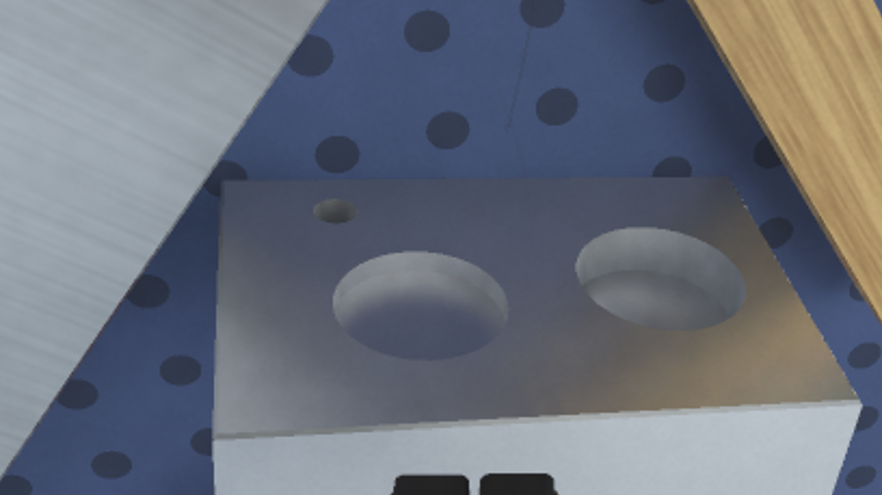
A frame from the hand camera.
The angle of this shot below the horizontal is 53 deg.
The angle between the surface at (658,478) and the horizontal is 0 deg.
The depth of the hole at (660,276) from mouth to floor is 0.008 meters.
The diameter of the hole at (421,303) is 0.023 meters.
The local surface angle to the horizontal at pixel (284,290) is 90 deg.
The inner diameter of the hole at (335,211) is 0.006 meters.
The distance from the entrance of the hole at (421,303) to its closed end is 0.003 meters.
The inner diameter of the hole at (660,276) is 0.024 meters.
